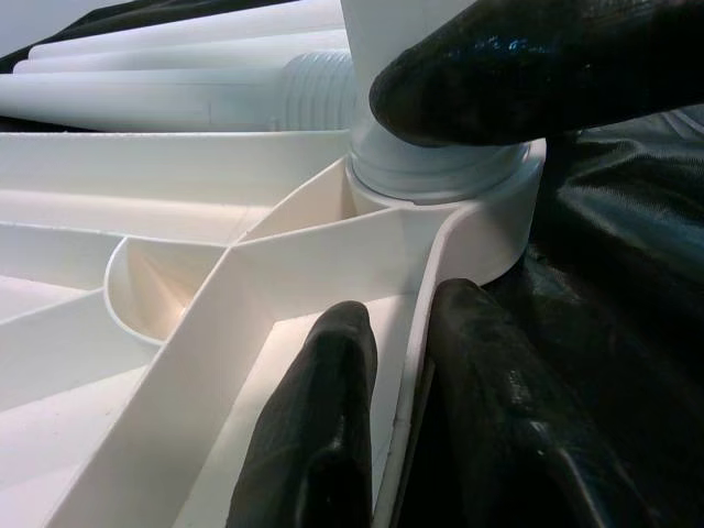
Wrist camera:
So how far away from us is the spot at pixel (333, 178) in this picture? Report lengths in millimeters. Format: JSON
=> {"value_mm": 146}
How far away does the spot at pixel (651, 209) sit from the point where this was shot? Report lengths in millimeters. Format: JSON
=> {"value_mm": 137}
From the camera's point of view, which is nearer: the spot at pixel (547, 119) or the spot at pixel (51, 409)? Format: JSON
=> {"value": "spot at pixel (547, 119)"}
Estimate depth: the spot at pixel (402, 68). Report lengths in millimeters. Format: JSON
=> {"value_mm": 87}
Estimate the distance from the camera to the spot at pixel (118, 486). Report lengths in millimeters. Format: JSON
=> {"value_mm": 93}
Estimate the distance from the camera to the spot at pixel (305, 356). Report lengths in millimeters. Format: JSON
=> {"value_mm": 74}
